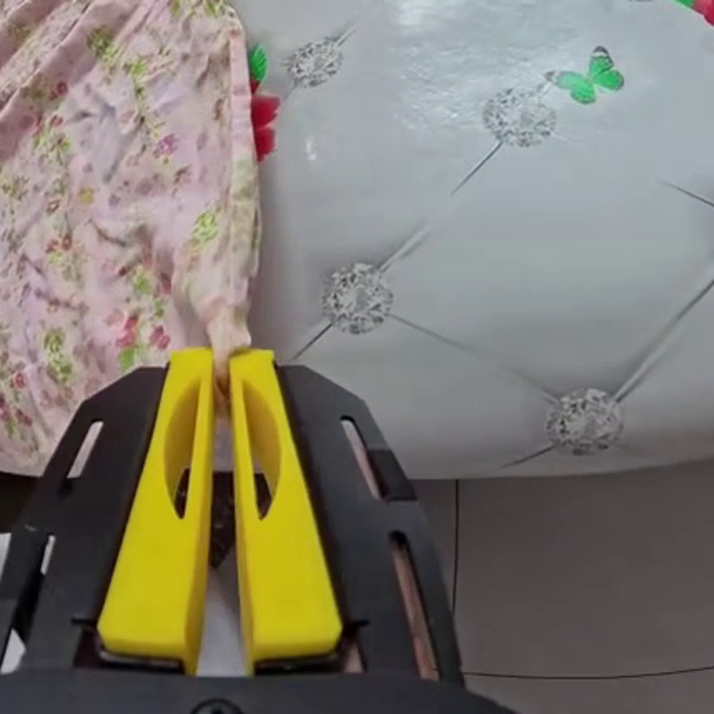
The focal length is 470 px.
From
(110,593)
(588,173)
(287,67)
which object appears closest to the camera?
(110,593)

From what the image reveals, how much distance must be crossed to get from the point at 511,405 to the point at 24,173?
43.2 centimetres

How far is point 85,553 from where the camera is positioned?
2.36 inches

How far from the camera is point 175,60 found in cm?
27.5

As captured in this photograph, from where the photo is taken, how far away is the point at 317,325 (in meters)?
0.236

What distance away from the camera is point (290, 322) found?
0.241 metres

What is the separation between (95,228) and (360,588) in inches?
12.21

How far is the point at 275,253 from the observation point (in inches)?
9.67

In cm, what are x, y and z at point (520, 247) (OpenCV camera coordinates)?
(7.6, -4.8, 21.0)

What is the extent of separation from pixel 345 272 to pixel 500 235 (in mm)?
76

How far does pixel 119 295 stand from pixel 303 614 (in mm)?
266

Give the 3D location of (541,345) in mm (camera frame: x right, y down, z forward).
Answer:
(84, -5, 209)

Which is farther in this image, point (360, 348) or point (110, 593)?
point (360, 348)

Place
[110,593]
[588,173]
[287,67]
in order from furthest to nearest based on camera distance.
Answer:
1. [287,67]
2. [588,173]
3. [110,593]

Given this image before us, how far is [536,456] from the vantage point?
0.733 ft

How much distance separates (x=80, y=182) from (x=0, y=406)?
8.02 inches

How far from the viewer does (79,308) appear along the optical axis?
28.1cm

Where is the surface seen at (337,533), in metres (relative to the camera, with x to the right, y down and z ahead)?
(-0.002, 0.029, 0.075)

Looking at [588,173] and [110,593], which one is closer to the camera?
[110,593]

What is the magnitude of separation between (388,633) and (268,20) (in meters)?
0.331

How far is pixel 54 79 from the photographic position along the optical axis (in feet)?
1.043

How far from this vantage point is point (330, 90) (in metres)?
0.244

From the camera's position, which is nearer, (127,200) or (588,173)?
(588,173)
